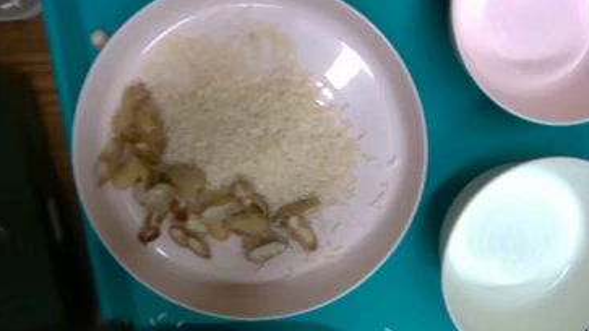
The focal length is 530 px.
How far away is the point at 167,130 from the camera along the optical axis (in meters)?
0.293

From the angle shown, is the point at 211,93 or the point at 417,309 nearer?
the point at 211,93

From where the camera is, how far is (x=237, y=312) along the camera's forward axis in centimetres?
30.9

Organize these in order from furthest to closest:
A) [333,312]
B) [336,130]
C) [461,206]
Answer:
[333,312] → [336,130] → [461,206]

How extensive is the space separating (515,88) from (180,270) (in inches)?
8.65

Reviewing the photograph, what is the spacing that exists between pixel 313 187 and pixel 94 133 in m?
0.120

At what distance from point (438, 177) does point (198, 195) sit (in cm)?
13.9

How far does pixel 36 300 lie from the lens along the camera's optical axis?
321 mm

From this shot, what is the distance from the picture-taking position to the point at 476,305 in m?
0.303

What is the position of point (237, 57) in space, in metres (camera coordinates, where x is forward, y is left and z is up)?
(0.292, 0.030, 0.059)

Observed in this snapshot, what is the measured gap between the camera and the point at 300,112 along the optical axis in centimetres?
29.3

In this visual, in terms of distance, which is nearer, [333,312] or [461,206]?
[461,206]

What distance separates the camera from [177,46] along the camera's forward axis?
29.2 cm

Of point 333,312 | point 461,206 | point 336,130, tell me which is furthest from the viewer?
point 333,312

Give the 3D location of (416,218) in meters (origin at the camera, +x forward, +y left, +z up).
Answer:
(0.315, -0.074, -0.032)

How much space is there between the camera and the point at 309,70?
295mm

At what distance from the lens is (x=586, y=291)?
0.987ft

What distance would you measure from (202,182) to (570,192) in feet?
0.708

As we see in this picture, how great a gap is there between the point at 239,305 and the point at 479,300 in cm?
14.3

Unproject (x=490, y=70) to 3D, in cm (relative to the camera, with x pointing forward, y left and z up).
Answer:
(29.2, -11.3, 5.5)

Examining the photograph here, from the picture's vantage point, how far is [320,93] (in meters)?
0.297

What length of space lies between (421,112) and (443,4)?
0.067m

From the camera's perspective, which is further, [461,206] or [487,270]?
[487,270]
